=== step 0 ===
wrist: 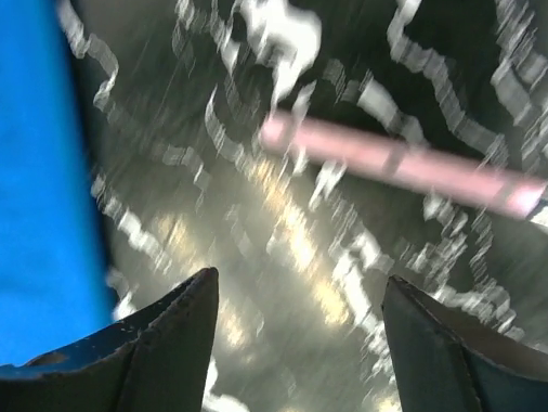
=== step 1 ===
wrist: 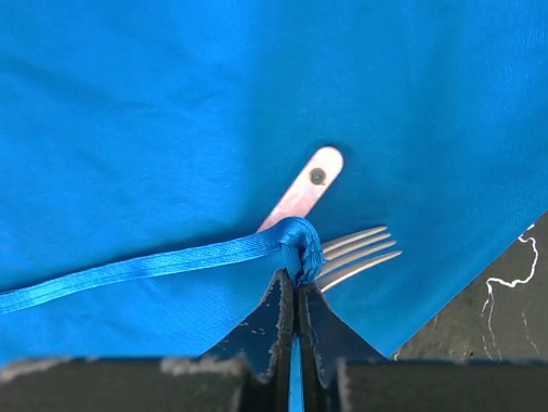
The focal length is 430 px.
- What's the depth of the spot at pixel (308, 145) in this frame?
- Estimated at 16.5 cm.
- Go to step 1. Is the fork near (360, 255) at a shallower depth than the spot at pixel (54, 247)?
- yes
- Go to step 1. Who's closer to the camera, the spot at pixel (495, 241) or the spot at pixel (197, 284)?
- The spot at pixel (495, 241) is the nearer one.
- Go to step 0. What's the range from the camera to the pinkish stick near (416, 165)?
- It's roughly 17.8 cm from the lens.
